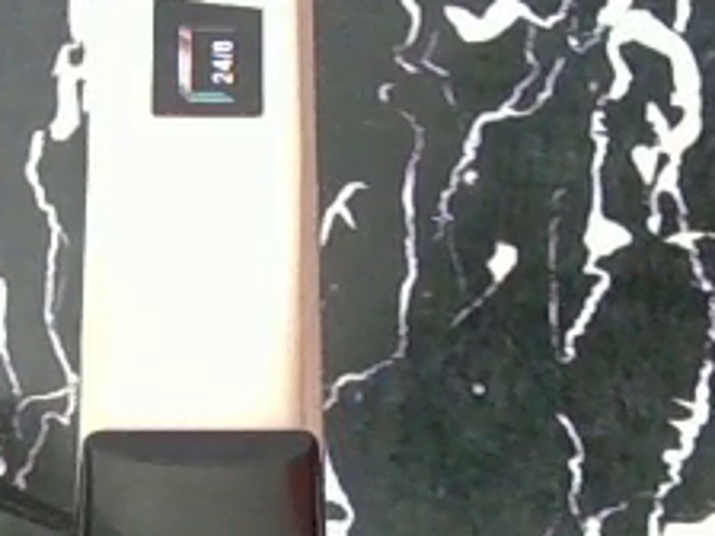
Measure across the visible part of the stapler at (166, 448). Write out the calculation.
Physical span ≈ 2.6 cm
Edge pixels: (81, 448), (320, 448)
Span in pixels = 320 − 81 = 239 px
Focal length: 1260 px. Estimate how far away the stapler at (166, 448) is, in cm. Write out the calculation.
Depth = focal length × physical span ÷ span in pixels = 1260 × 2.6 ÷ 239 = 13.7 cm
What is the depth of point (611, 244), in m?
0.237
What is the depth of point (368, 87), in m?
0.264
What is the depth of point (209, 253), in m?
0.140
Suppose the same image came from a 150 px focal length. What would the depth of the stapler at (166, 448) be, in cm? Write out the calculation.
Depth = focal length × physical span ÷ span in pixels = 150 × 2.6 ÷ 239 = 1.6 cm
